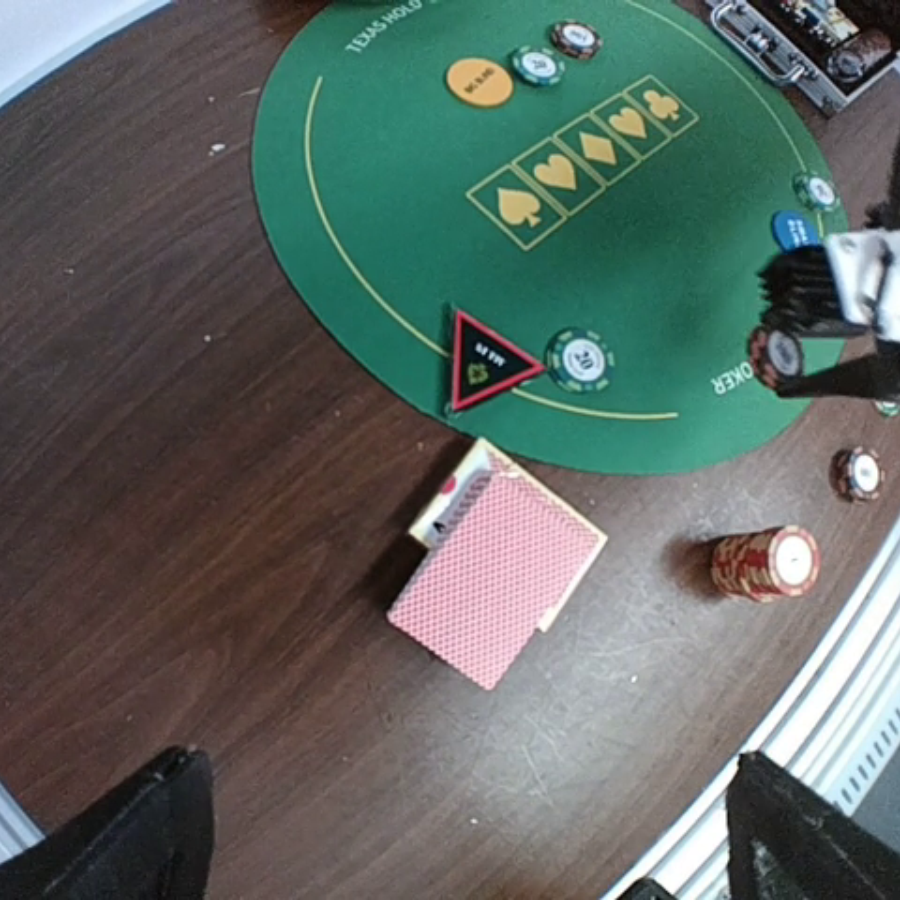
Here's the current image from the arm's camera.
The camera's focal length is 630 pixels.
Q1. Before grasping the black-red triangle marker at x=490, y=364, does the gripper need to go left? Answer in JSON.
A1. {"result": false}

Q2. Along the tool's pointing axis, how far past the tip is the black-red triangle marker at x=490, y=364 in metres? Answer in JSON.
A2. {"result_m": 0.287}

